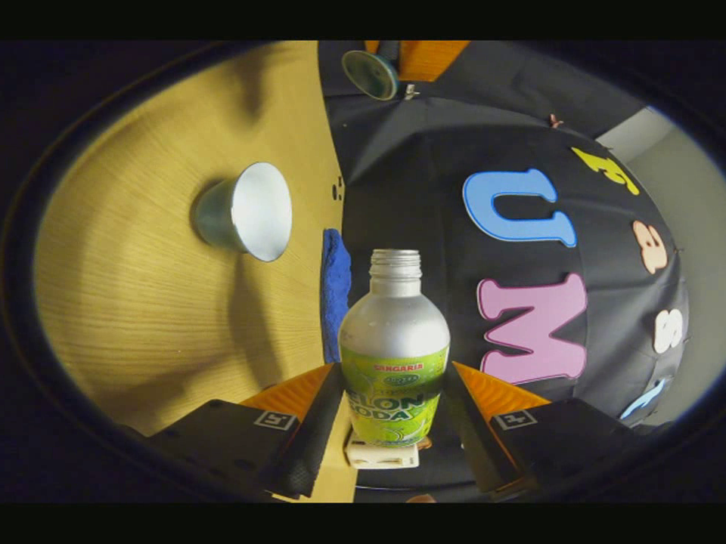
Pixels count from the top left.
<question>camera to point column 216, row 193 distance pls
Use centimeters.</question>
<answer>11.2 centimetres</answer>
<question>Which object, point column 404, row 189 or point column 507, row 303, has more distance to the camera?</question>
<answer>Point column 404, row 189</answer>
<question>What distance is point column 336, row 369 from the camera at in centimeters?</question>
<answer>13.0 centimetres</answer>
<question>How far does the camera sit from point column 590, row 333 in centimeters?</question>
<answer>39.7 centimetres</answer>
<question>So how far away from us is point column 556, row 218 in this picture in centimeters?</question>
<answer>47.6 centimetres</answer>
<question>Depth to point column 457, row 234, please. Use centimeters.</question>
<answer>55.9 centimetres</answer>
